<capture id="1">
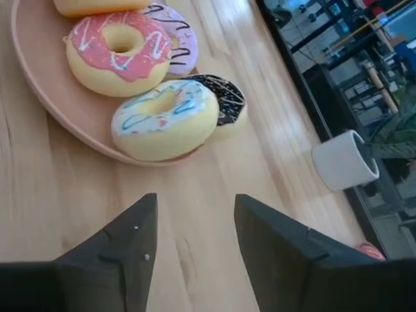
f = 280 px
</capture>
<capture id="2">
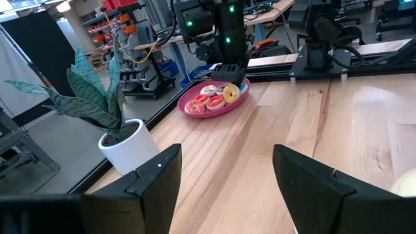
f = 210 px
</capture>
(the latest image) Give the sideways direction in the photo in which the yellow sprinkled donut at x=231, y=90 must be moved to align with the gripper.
left
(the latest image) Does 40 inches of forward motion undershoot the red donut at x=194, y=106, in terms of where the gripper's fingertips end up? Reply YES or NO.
NO
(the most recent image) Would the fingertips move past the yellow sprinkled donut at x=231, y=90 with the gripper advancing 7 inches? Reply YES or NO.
NO
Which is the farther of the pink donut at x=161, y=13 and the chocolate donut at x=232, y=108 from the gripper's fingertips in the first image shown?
the pink donut
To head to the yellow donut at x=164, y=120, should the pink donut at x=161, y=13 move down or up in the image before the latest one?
down
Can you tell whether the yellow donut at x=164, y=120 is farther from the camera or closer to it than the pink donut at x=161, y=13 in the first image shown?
closer
